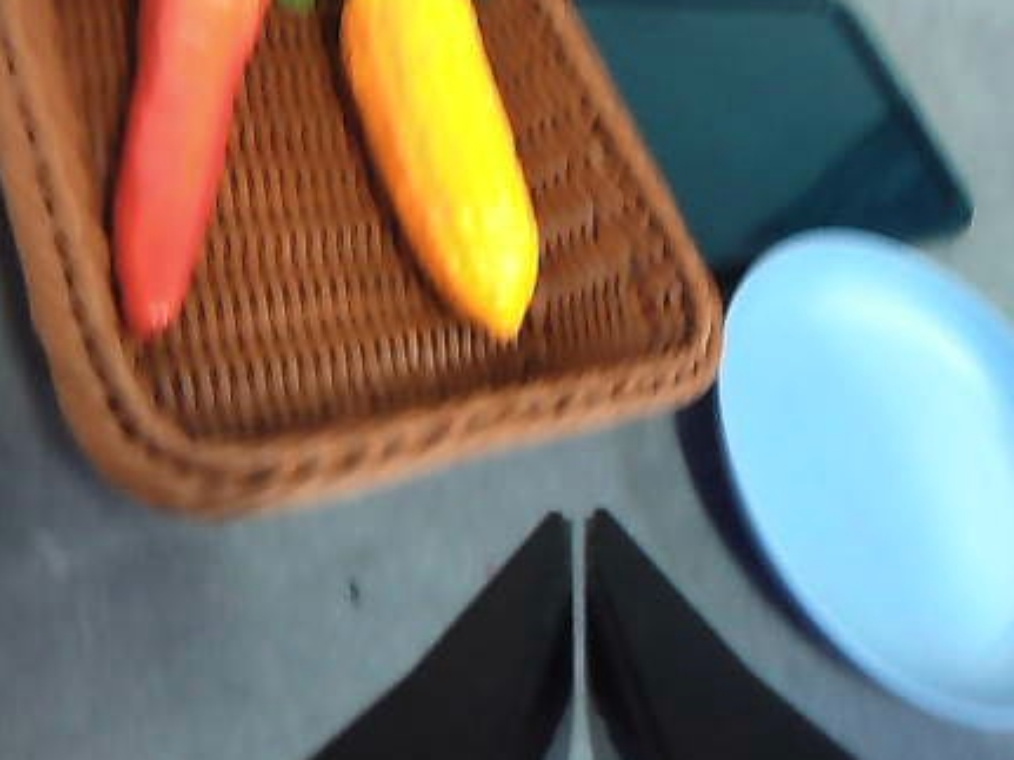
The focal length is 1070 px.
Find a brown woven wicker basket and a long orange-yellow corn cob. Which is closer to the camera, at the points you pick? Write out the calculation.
Brown woven wicker basket: at (396, 424), depth ≈ 27.7 cm
Long orange-yellow corn cob: at (441, 142), depth ≈ 35.0 cm
Compare the depths: 27.7 < 35.0
Closer to the camera: brown woven wicker basket
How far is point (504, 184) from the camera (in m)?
0.352
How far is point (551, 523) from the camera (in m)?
0.114
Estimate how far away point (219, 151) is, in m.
0.329
